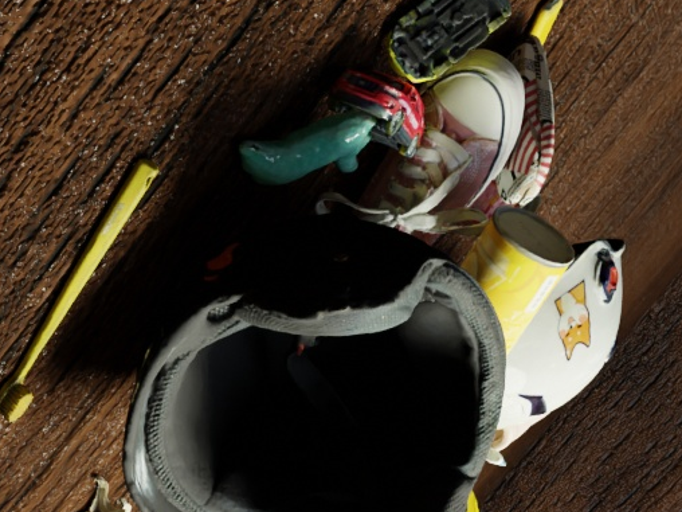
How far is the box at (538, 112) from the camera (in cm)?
99.9
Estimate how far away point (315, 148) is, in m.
0.799
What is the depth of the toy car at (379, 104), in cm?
85.6
